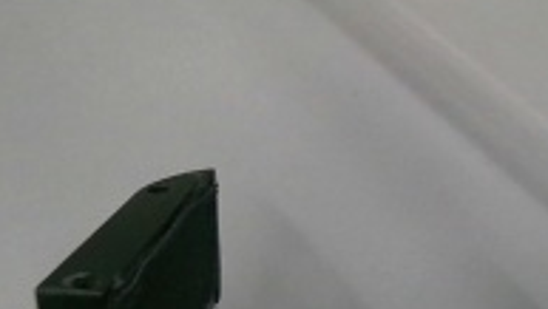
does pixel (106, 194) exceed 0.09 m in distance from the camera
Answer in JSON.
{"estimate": true}
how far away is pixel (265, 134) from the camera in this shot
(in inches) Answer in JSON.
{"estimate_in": 5.9}
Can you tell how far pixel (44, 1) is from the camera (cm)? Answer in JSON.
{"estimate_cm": 18.8}
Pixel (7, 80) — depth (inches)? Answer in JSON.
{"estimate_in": 6.7}
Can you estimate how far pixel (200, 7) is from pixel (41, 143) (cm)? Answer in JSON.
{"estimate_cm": 5.6}
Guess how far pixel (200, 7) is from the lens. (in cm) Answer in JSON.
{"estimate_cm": 17.9}
